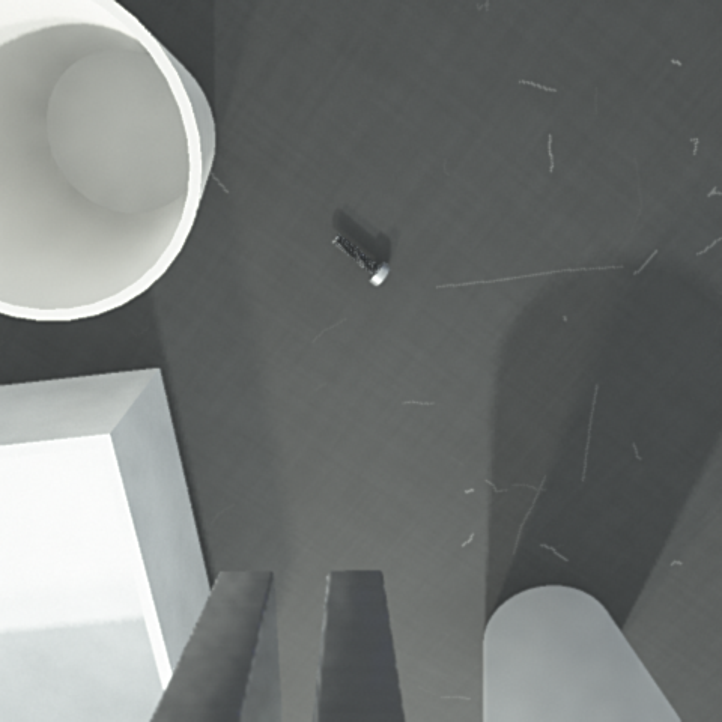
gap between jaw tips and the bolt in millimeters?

210

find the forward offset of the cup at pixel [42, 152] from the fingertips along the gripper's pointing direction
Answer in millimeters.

205

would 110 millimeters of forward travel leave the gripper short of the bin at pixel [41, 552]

yes

